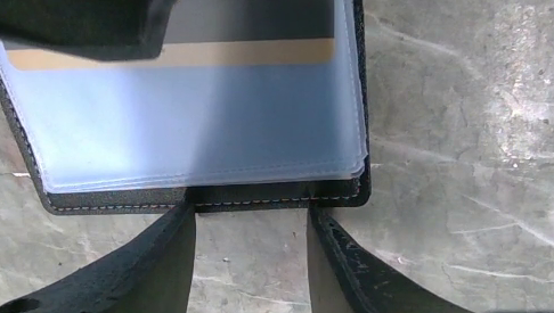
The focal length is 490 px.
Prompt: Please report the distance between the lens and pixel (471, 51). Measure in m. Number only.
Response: 0.126

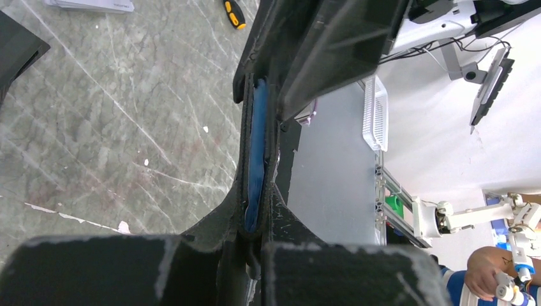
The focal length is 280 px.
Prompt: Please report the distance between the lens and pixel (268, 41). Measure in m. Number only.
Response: 0.122

